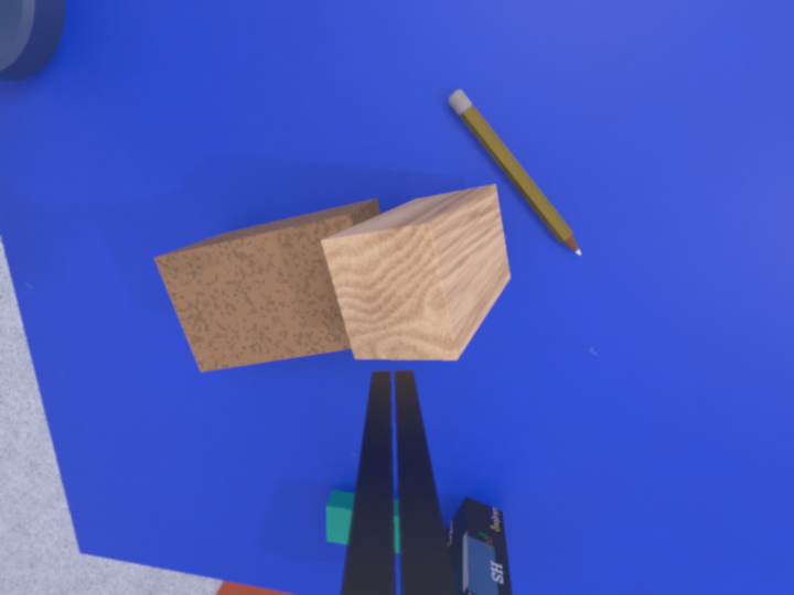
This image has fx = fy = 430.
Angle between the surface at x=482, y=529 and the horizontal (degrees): 90
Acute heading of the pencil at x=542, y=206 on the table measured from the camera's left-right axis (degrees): 48
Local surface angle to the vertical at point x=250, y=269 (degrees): 90
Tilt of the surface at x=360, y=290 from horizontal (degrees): 18
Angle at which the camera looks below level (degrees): 69
